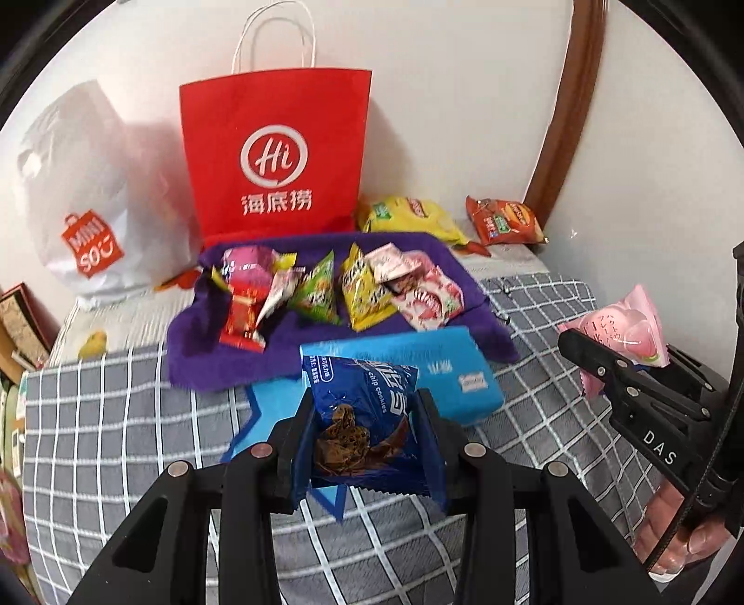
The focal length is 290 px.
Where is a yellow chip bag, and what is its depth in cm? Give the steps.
Location: (368, 299)
Opposite edges: (352, 245), (375, 324)
Size in the image = √((375 − 352)² + (324 − 245)²) = 82 px
True size ≈ 9.2 cm
Distance = focal length × true size / size in the image = 290 × 9.2 / 82 = 32.5 cm
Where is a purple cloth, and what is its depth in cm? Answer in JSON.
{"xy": [200, 364], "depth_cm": 22.3}
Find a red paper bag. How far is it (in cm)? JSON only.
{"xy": [275, 144], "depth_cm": 28.2}
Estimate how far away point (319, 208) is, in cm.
36.4
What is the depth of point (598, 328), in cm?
13.3
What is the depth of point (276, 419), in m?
0.235
